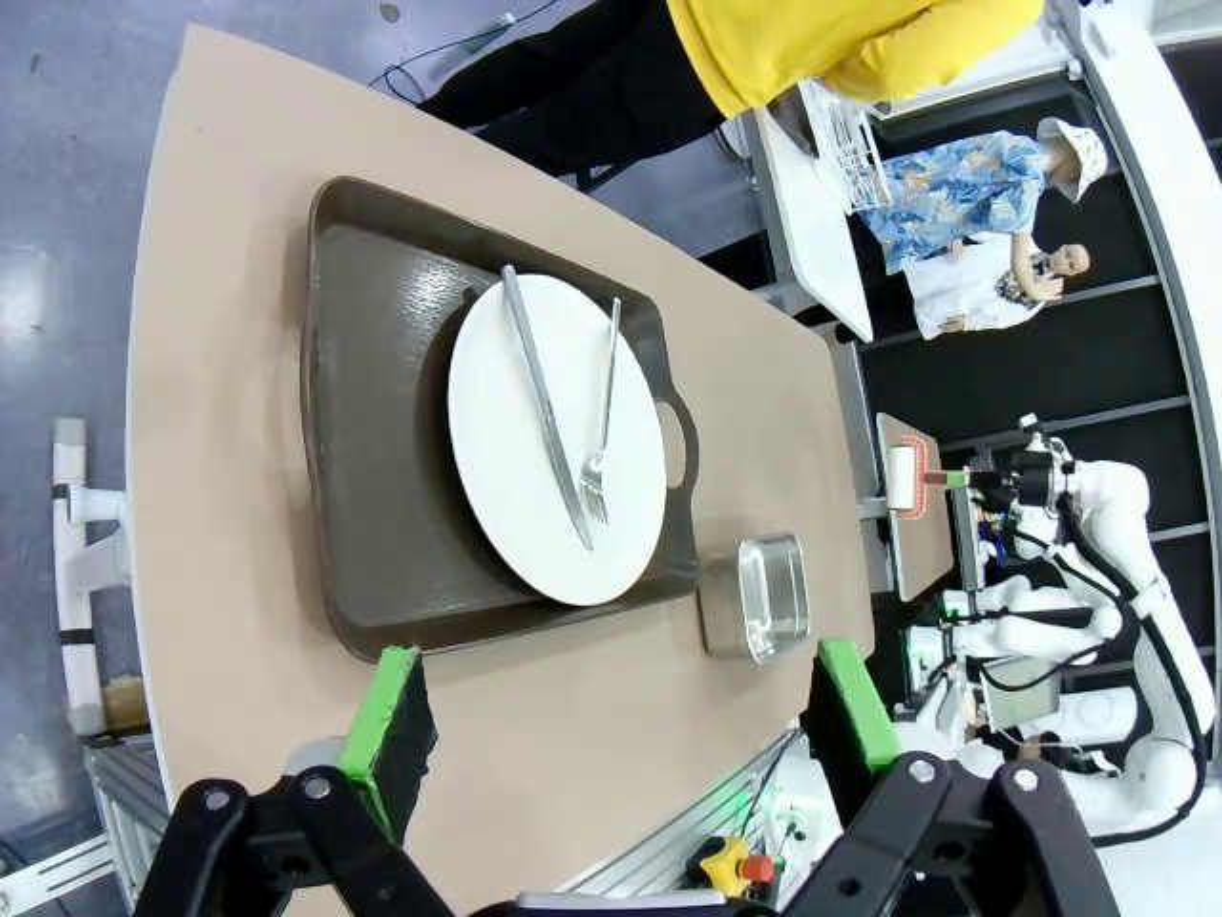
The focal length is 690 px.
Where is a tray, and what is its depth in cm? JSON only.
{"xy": [413, 574], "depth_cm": 40.8}
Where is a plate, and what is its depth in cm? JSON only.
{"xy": [503, 463], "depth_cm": 46.7}
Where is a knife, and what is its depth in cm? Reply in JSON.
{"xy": [562, 469], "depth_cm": 51.6}
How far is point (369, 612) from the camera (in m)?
0.376
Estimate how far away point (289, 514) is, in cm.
34.6
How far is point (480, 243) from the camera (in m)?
0.472
